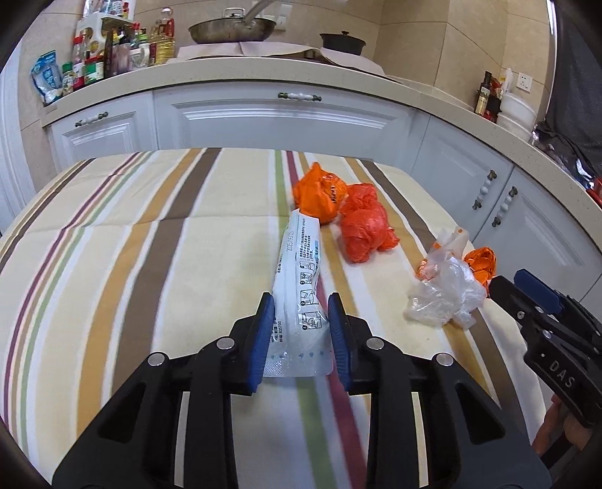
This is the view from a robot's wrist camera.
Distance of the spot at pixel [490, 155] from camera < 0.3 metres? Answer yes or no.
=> no
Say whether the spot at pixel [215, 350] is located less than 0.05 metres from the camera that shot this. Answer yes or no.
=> no
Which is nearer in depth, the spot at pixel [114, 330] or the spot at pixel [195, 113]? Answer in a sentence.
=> The spot at pixel [114, 330] is in front.
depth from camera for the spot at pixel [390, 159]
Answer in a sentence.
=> It's about 0.749 metres away.
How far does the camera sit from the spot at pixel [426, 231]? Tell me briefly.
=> 0.264 metres.
